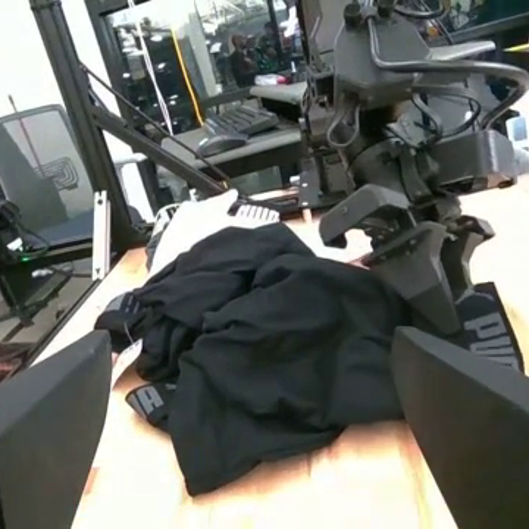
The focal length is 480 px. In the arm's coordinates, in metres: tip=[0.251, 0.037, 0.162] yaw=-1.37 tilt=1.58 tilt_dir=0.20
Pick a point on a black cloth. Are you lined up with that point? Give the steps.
Black cloth: at (269, 321)
Spot straight below the gripper: below the picture
Gap right in the picture ≈ -0.001 m
Gap up in the picture ≈ 0.215 m
Picture right, in the arm's axes = (cos(yaw), sin(yaw)) = (cos(-1.37), sin(-1.37)) = (0.199, -0.980)
Picture up, in the arm's axes = (-sin(yaw), cos(yaw)) = (0.980, 0.199)
Move = gap right × picture right + gap up × picture up = -0.001 × (0.199, -0.980) + 0.215 × (0.980, 0.199) = (0.211, 0.044) m
Goal = tip + move = (0.251, 0.037) + (0.211, 0.044) = (0.462, 0.081) m
Distance to move = √(0.211² + 0.044²) = 0.216 m
Lined up (within 0.02 m)? 0.216 ≥ 0.02, so no
